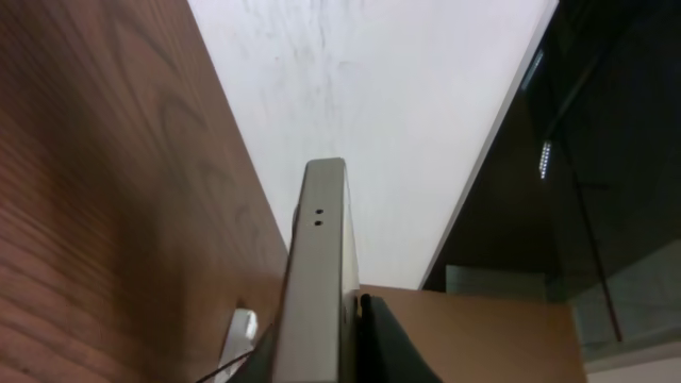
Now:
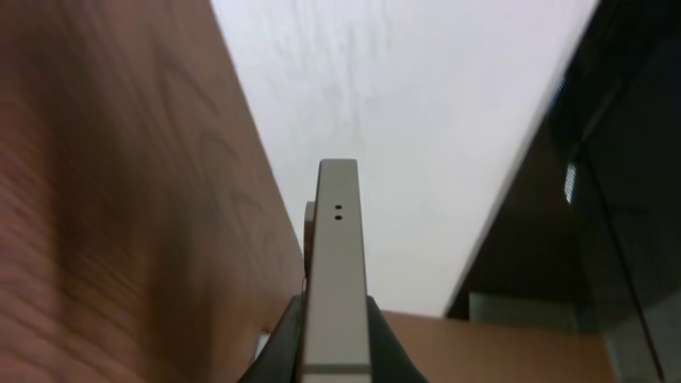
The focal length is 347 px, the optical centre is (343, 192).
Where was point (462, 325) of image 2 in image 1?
[438, 296]
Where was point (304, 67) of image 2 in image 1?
[273, 25]
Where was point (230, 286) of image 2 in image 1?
[200, 260]
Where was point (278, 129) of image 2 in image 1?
[247, 95]
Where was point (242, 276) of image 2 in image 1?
[212, 249]
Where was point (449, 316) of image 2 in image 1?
[425, 288]
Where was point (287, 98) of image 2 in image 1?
[256, 60]
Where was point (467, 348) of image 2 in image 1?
[442, 319]
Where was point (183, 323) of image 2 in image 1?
[148, 297]
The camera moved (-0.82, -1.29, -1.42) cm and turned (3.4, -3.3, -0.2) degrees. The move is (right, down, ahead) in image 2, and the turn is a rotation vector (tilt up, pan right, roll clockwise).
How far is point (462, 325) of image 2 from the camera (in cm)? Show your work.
Match in image 1: (438, 296)
Lens distortion: small
Corrected for the turn = (438, 296) rotated by (-3.4, 3.3, 0.2) degrees = (462, 321)
Parallax in y = 321 - 325 = -4 px, too small to triangulate
Depth by eye ~ 93.7 cm
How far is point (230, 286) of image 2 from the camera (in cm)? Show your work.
Match in image 1: (200, 260)
Lens distortion: small
Corrected for the turn = (200, 260) rotated by (-3.4, 3.3, 0.2) degrees = (221, 279)
Parallax in x = 221 - 230 = -9 px, too small to triangulate
Depth by eye ~ 46.7 cm
